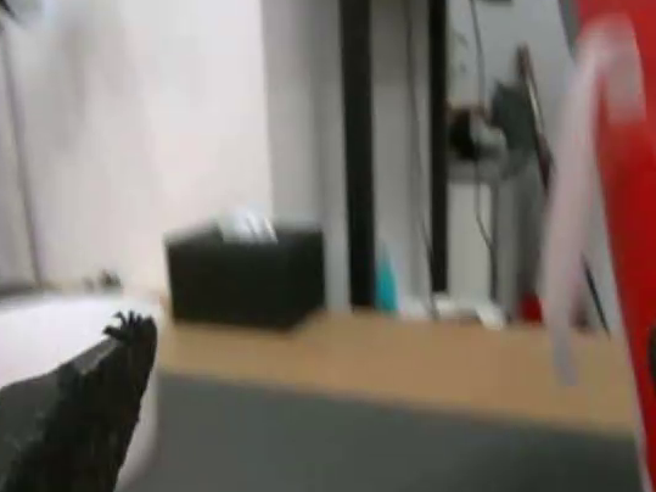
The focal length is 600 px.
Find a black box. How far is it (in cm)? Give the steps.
Position in the image: (263, 284)
Edges: (169, 278), (324, 278)
Size in pixels = 324 - 169 = 155 px
Real size ~ 22.7 cm
Distance = focal length * real size / size in pixels = 600 * 22.7 / 155 = 87.9 cm
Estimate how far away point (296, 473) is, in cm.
52.3
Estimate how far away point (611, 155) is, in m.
0.253
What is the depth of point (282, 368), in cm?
72.2
